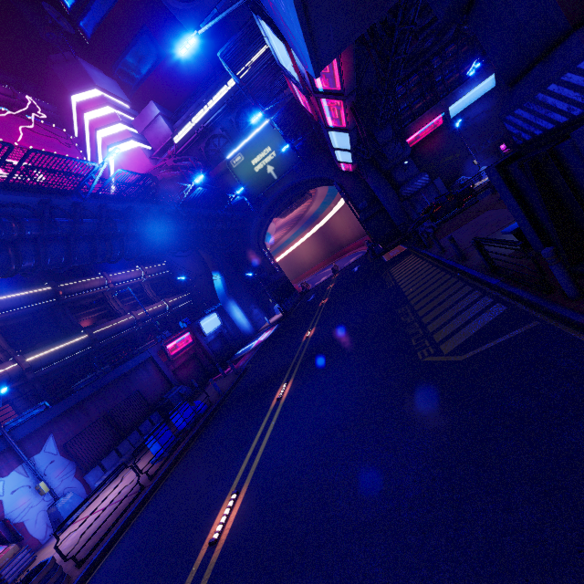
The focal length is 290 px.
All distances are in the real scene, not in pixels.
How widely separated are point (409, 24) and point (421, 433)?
16.8 m

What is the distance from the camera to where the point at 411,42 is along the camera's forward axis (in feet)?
66.1

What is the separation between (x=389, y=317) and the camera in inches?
447

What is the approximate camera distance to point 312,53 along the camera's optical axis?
6859 mm

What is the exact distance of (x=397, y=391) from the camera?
6.65 metres

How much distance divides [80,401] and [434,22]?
32.2 m

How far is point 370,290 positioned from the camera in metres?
17.3

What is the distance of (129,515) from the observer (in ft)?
30.5

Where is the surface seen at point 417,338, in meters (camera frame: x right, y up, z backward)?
(3.58, -1.34, -8.32)

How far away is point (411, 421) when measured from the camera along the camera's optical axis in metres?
5.54

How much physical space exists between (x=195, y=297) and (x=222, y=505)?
1299 inches

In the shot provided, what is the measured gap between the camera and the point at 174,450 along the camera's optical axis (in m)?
12.3

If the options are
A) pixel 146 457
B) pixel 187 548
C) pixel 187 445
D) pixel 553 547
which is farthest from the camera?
pixel 146 457

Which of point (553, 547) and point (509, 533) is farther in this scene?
point (509, 533)

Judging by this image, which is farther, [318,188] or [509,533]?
[318,188]

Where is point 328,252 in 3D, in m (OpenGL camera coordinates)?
(8.14, 8.74, -64.31)

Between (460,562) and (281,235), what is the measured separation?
67.0 metres

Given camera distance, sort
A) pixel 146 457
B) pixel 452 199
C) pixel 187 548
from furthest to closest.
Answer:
pixel 452 199 → pixel 146 457 → pixel 187 548

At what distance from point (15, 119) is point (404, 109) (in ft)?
127

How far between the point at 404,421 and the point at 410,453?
0.83 meters

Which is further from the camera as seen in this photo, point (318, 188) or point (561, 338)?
point (318, 188)

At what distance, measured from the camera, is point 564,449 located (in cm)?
352

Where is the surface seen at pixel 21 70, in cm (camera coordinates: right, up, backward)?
(-4033, 3299, -4353)
